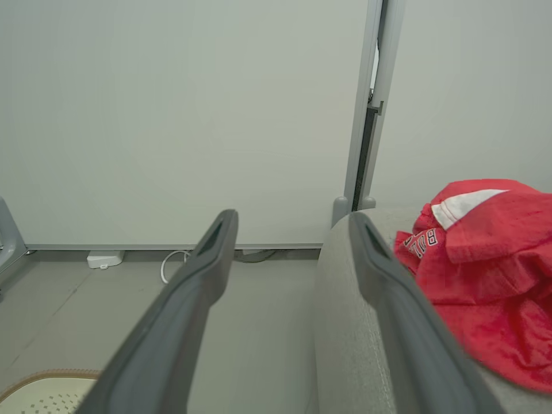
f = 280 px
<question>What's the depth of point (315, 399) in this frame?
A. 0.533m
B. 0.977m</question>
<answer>A</answer>
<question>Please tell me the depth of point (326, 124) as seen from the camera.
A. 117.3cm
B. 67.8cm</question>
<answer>B</answer>
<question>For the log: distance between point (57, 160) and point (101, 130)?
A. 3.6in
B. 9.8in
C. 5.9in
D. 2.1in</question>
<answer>C</answer>
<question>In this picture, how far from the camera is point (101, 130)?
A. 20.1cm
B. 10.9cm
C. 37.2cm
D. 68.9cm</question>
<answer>D</answer>
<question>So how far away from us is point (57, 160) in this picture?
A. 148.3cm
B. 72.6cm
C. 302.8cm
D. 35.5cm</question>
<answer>B</answer>
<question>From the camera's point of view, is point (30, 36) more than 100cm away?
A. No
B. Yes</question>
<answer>A</answer>
